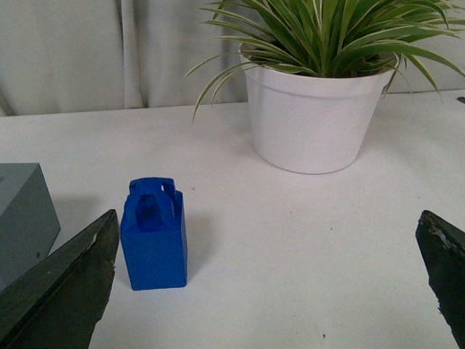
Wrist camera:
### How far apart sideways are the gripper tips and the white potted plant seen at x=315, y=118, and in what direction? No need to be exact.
Right: 8 centimetres

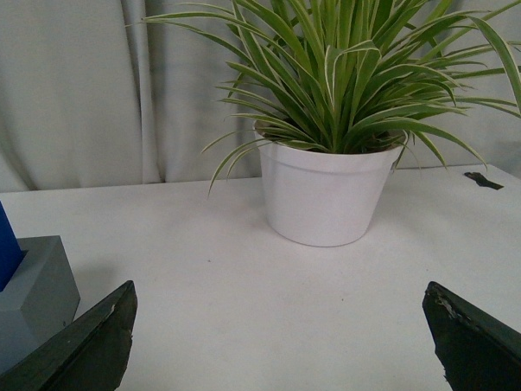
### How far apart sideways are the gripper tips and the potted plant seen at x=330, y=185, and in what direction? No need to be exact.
Right: 8 centimetres

